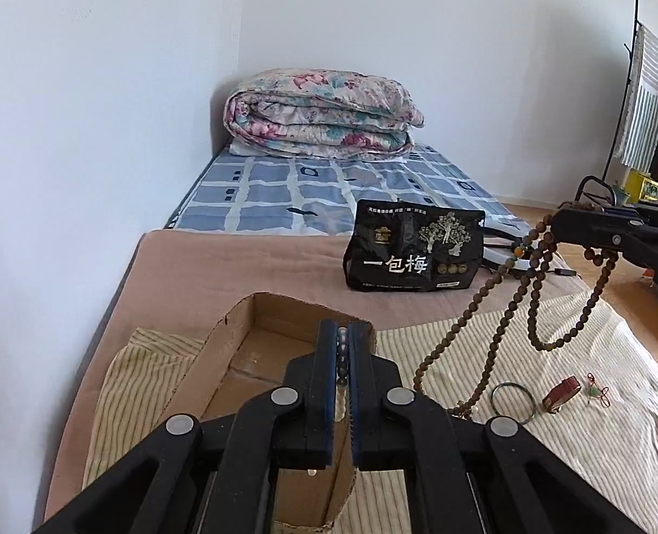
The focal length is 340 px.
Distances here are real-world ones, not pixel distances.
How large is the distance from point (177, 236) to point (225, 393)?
364 millimetres

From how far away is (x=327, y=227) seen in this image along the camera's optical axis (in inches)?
29.27

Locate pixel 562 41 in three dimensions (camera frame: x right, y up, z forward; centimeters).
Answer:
(144.5, 137.5, 133.9)

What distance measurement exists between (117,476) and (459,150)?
200.1cm

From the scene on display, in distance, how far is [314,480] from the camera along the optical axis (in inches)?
11.16

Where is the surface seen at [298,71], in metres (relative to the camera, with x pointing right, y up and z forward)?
(-0.121, 0.737, 1.113)

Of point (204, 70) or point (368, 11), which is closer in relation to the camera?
point (204, 70)

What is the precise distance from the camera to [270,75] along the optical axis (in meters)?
1.04

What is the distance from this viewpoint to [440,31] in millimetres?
1342

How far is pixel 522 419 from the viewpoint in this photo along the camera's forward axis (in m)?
0.35

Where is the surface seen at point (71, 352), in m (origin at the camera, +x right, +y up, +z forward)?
(-0.337, -0.118, 0.335)

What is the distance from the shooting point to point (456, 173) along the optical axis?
1.30 meters

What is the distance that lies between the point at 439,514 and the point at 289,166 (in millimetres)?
1129

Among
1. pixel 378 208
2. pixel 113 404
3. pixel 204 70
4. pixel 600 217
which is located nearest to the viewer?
pixel 600 217

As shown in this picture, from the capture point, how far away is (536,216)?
6.081ft

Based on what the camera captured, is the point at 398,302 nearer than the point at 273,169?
Yes

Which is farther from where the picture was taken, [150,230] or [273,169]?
[273,169]

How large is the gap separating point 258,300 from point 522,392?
385mm

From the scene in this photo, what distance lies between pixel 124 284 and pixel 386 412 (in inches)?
22.37

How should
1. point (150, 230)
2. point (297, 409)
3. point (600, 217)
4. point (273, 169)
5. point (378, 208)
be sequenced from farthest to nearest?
point (273, 169) → point (150, 230) → point (378, 208) → point (600, 217) → point (297, 409)

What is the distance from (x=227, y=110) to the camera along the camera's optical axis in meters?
1.03

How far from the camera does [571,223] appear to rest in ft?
0.47

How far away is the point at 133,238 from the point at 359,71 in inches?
54.25
